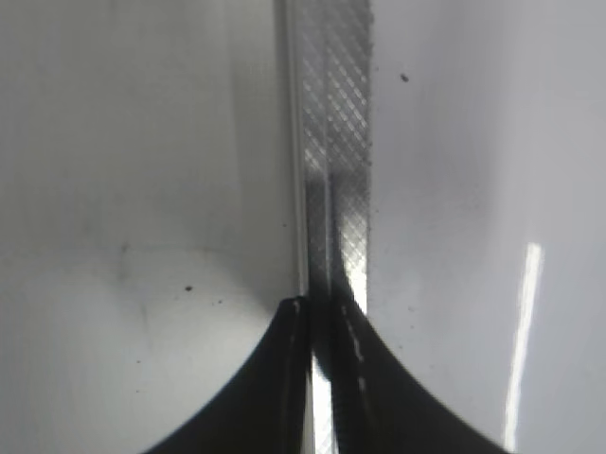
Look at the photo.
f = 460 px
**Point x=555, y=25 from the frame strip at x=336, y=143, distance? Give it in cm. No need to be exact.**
Around 6 cm.

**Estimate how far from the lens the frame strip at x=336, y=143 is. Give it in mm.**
114 mm from the camera.

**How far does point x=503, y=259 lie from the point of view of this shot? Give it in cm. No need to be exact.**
I'd say 14 cm.

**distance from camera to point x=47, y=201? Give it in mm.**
114 mm from the camera.

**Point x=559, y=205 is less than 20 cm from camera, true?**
yep

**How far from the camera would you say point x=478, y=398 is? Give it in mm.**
Close to 150 mm.

